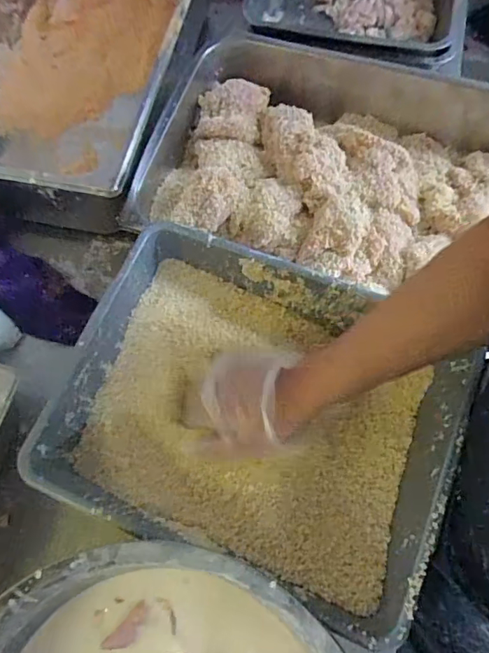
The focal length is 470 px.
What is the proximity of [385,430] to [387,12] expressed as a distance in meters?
0.630

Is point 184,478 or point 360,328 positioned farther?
point 184,478

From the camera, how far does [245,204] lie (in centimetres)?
56.7

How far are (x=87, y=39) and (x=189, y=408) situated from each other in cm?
61.3

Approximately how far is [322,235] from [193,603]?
40.5cm

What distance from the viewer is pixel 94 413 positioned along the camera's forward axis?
0.496 metres

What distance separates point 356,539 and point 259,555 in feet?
0.313

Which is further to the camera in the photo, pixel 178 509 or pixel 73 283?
pixel 73 283

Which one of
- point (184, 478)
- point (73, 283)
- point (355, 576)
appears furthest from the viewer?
point (73, 283)

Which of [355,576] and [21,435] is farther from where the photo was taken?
[21,435]

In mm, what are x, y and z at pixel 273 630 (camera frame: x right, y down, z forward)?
(27, 278, 416)

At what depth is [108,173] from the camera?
69.2cm

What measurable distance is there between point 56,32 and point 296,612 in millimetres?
842

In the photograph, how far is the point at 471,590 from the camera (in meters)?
0.360

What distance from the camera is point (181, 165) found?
0.634m

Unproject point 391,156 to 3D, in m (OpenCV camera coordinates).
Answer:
(0.182, -0.210, 0.601)

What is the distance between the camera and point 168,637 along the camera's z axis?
41.7 cm

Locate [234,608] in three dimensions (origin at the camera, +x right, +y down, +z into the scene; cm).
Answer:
(-1.0, 26.5, 42.6)

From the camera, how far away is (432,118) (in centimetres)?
64.9

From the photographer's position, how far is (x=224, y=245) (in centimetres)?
50.1

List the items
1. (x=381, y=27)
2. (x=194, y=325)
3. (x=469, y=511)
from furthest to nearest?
(x=381, y=27) > (x=194, y=325) > (x=469, y=511)

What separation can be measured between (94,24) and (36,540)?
2.455ft

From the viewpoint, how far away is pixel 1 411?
465 mm
